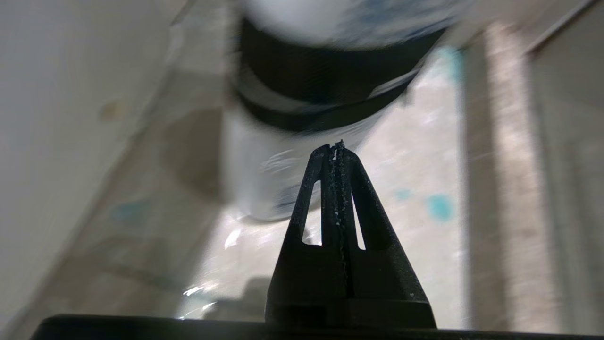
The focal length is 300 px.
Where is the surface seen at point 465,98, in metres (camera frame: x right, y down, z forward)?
(0.194, -0.085, 0.363)

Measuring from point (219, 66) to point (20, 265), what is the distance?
0.717 feet

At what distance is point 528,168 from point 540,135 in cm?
5.2

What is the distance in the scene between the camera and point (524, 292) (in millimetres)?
229

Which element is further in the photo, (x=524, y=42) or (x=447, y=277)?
(x=524, y=42)

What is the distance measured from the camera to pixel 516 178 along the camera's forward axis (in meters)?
0.276

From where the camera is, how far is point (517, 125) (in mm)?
305

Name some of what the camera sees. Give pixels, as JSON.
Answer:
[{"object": "blurred white bottle", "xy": [269, 184]}]

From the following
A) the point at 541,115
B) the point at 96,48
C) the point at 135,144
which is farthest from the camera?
the point at 541,115

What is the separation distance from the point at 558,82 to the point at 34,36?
0.427 m

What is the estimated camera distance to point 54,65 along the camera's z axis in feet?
0.551

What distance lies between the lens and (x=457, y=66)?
394mm

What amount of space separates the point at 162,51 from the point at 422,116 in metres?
0.275

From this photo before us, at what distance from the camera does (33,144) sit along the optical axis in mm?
167

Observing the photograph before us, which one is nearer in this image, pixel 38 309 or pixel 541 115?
pixel 38 309

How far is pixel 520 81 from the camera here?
33.4 cm

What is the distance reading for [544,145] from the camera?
302 mm

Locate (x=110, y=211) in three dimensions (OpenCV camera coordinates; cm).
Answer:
(-14.3, 3.1, 22.2)
